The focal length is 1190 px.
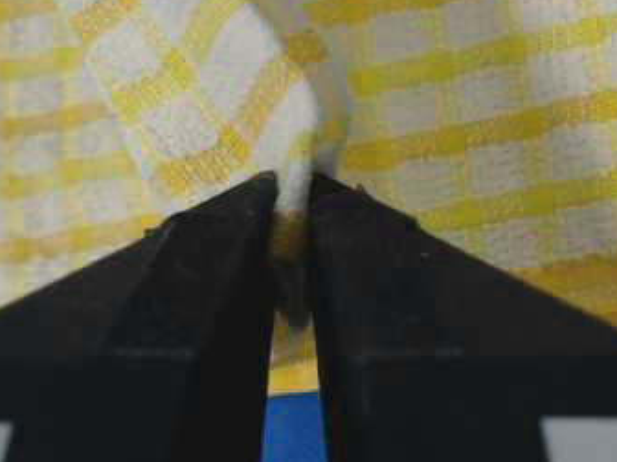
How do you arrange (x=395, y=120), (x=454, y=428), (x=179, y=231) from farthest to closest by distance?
(x=395, y=120) → (x=179, y=231) → (x=454, y=428)

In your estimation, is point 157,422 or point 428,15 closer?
point 157,422

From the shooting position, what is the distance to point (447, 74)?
205mm

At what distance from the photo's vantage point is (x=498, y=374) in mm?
86

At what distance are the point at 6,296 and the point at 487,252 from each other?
3.43 inches

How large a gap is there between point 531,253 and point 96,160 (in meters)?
0.08

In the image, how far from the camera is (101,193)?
0.22 metres

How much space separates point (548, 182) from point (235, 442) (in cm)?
9.5

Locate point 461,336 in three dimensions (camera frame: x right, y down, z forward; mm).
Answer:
(12, 8, 93)

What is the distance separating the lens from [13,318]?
3.90 inches

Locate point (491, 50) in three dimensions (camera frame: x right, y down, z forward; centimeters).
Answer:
(3.1, -3.1, 20.4)

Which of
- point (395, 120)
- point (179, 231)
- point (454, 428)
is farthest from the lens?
point (395, 120)

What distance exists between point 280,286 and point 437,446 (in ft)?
0.21

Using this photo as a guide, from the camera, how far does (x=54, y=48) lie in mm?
230

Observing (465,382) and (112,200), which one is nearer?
(465,382)

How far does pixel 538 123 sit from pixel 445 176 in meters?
0.02

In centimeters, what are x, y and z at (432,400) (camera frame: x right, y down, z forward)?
(0.9, 1.2, 8.3)

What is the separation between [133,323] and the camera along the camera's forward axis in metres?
0.10

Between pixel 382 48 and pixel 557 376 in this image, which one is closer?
pixel 557 376

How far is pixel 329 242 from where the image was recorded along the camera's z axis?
0.12 m

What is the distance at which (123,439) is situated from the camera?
0.08 m

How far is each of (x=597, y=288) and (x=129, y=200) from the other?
0.08 metres

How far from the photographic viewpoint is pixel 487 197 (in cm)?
20.0
